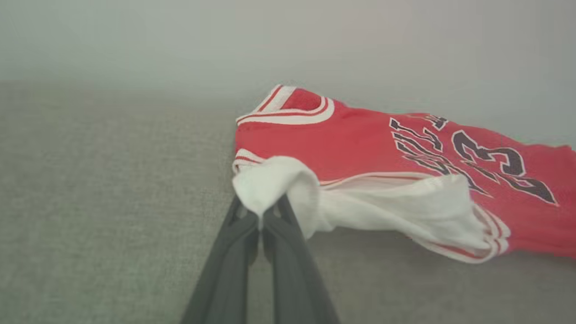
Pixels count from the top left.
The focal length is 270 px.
Depth-wise, of point (512, 99) and point (460, 9), the nearer is point (460, 9).
The camera sees the pale wall located at (138, 24) at a depth of 35 centimeters.
Point (348, 257) sits 18 centimeters from the camera.
